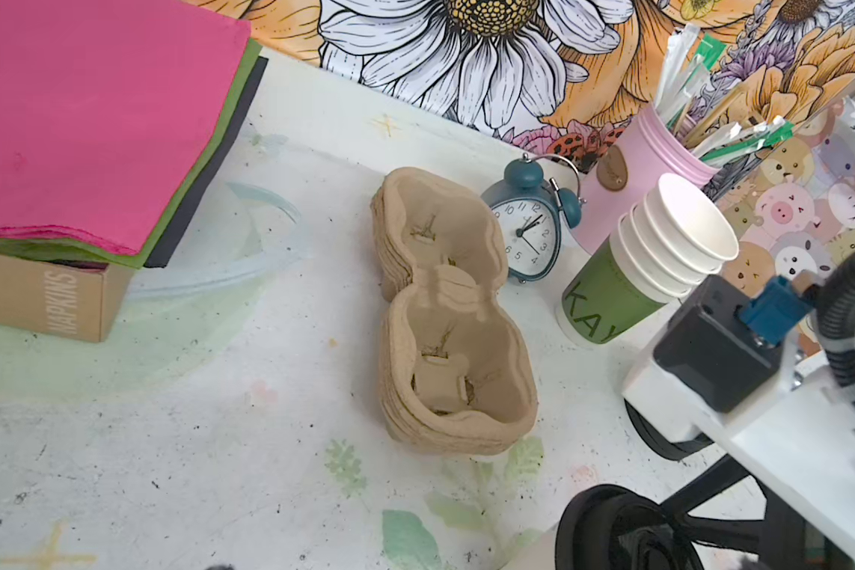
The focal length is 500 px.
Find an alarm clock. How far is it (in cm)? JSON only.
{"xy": [527, 203], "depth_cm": 45.9}
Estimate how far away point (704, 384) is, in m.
0.162
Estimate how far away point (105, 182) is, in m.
0.255
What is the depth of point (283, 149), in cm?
42.8
